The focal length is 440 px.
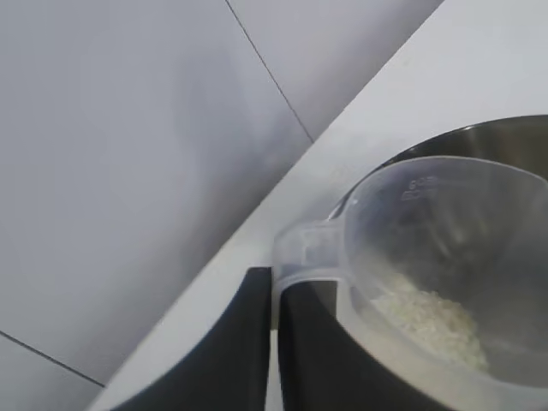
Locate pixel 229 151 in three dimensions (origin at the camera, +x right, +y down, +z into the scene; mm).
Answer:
(-61, -51, 533)

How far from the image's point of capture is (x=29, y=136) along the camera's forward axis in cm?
40.1

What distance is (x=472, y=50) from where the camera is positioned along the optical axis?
44.6cm

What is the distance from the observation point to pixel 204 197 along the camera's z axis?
527 mm

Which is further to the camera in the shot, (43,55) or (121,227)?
(121,227)

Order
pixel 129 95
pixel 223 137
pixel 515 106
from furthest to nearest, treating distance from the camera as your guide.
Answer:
pixel 223 137 → pixel 129 95 → pixel 515 106

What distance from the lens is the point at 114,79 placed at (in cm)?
43.4

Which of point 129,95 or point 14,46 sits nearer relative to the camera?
point 14,46

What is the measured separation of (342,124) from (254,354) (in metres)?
0.435

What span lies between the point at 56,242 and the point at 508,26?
0.493m

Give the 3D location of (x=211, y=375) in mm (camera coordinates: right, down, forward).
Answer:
(-11, 29, 70)

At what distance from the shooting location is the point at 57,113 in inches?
16.14

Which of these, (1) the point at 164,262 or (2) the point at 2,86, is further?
(1) the point at 164,262

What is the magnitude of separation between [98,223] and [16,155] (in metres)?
0.102

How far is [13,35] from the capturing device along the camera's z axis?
376 mm

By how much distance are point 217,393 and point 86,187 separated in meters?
0.423

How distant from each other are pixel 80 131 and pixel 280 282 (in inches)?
15.01

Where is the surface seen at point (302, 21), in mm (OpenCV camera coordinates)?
(28, -212, 545)

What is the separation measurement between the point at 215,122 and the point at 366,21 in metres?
0.264

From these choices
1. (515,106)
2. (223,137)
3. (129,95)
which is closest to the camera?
(515,106)

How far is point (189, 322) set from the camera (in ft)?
1.398

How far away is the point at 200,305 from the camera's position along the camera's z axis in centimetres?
43.2

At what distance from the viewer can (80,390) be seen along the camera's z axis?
0.481m
